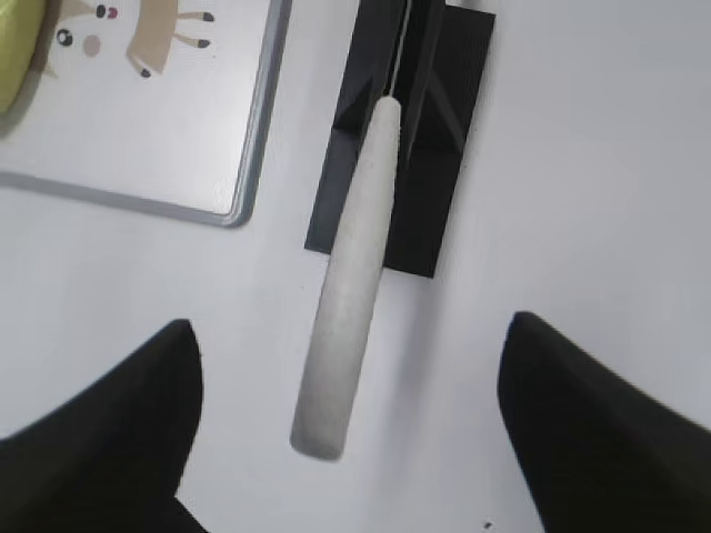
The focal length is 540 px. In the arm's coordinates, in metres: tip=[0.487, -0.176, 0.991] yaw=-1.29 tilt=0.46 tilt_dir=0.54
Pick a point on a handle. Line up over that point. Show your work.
Handle: pixel (350, 301)
Where the gripper would land: (372, 322)
Error right in the picture ≈ -0.007 m
Error up in the picture ≈ 0.007 m
Picture right, in the arm's axes = (cos(yaw), sin(yaw)) = (cos(-1.29), sin(-1.29)) = (0.277, -0.961)
Picture up, in the arm's axes = (-sin(yaw), cos(yaw)) = (0.961, 0.277)
Move = error right × picture right + error up × picture up = -0.007 × (0.277, -0.961) + 0.007 × (0.961, 0.277) = (0.005, 0.009) m
New position = tip + move = (0.487, -0.176) + (0.005, 0.009) = (0.492, -0.167) m
Length of the move = √(0.005² + 0.009²) = 0.010 m
Already lined up (within 0.02 m)? 0.010 < 0.02, so yes
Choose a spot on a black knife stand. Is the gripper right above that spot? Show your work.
Black knife stand: pixel (404, 144)
Where the gripper would land: (372, 322)
Error right in the picture ≈ 0.011 m
Error up in the picture ≈ 0.063 m
Picture right, in the arm's axes = (cos(yaw), sin(yaw)) = (cos(-1.29), sin(-1.29)) = (0.277, -0.961)
Picture up, in the arm's axes = (-sin(yaw), cos(yaw)) = (0.961, 0.277)
Move = error right × picture right + error up × picture up = 0.011 × (0.277, -0.961) + 0.063 × (0.961, 0.277) = (0.064, 0.007) m
New position = tip + move = (0.487, -0.176) + (0.064, 0.007) = (0.551, -0.169) m
Length of the move = √(0.064² + 0.007²) = 0.064 m
Lined up (within 0.02 m)? 0.064 ≥ 0.02, so no
